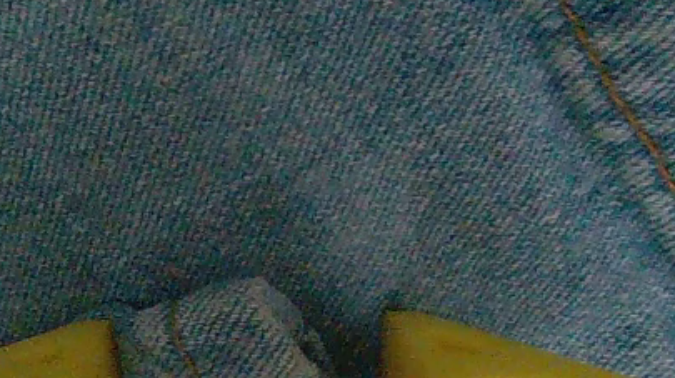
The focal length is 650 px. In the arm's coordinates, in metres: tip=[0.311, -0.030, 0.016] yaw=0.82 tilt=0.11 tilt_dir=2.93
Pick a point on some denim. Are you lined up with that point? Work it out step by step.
Denim: pixel (125, 5)
Where the gripper would land: (251, 348)
Offset right in the picture ≈ -0.015 m
Offset up in the picture ≈ 0.049 m
Picture right, in the arm's axes = (cos(yaw), sin(yaw)) = (cos(0.82), sin(0.82)) = (0.682, 0.731)
Picture up, in the arm's axes = (-sin(yaw), cos(yaw)) = (-0.731, 0.682)
Move = offset right * picture right + offset up * picture up = -0.015 * (0.682, 0.731) + 0.049 * (-0.731, 0.682) = (-0.046, 0.022) m
Target = tip + move = (0.311, -0.030) + (-0.046, 0.022) = (0.265, -0.008) m
Distance to move = sqrt((-0.046)^2 + 0.022^2) = 0.051 m
Lined up (within 0.02 m)? 0.051 >= 0.02, so no
